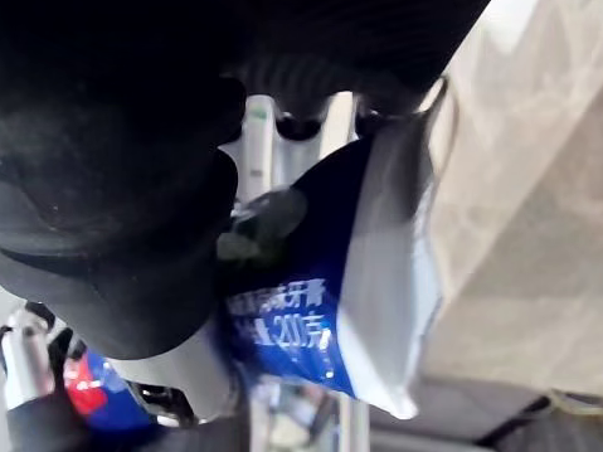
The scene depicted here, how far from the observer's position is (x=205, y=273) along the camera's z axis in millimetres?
74

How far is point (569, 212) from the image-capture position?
0.151m

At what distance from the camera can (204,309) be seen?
79mm

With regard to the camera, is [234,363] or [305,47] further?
[234,363]

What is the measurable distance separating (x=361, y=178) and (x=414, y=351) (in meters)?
0.042

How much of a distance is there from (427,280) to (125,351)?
6.7cm

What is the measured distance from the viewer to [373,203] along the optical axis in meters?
0.085

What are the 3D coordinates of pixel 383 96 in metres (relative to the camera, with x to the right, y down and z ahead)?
(0.016, -0.026, 0.083)

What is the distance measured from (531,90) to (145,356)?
15.1 centimetres

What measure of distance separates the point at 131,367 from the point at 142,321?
0.019m

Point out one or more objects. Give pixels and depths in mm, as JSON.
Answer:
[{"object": "toothpaste tube", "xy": [307, 317], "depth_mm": 91}]

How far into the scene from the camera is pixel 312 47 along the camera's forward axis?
6.9 cm

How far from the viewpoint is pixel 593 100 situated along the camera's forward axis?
4.89 inches

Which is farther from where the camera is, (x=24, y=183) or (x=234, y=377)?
(x=234, y=377)

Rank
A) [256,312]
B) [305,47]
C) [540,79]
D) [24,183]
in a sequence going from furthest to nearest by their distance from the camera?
[540,79] → [256,312] → [305,47] → [24,183]

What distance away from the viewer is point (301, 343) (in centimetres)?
9.3

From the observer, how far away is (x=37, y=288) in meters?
0.060

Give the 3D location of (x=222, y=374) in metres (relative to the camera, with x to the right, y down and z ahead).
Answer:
(-0.022, 0.042, 0.101)
